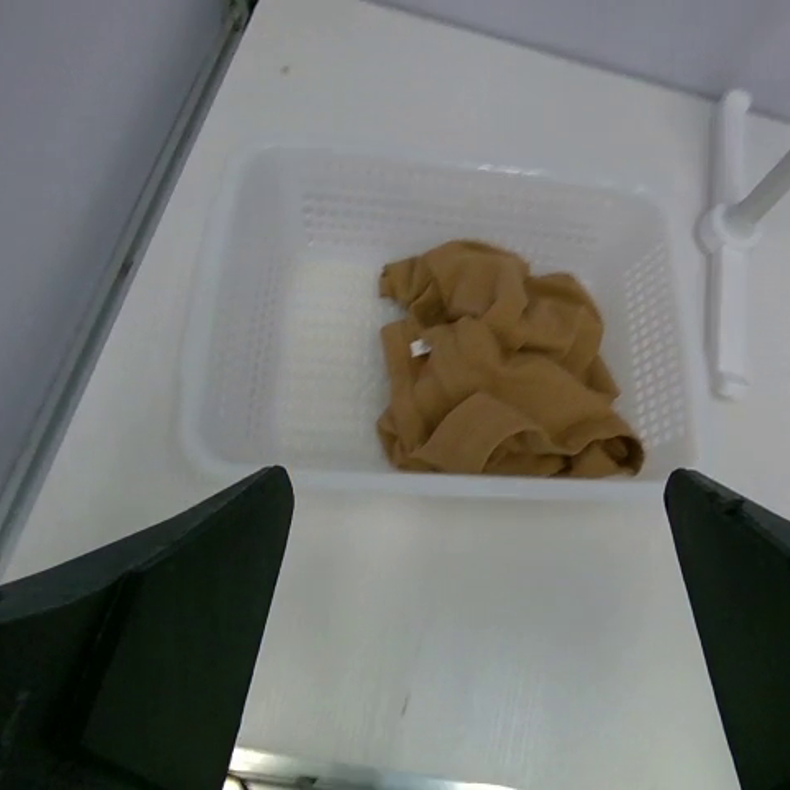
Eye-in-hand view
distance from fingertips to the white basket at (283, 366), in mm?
395

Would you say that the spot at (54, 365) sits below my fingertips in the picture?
no

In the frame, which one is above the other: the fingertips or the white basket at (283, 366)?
the white basket at (283, 366)

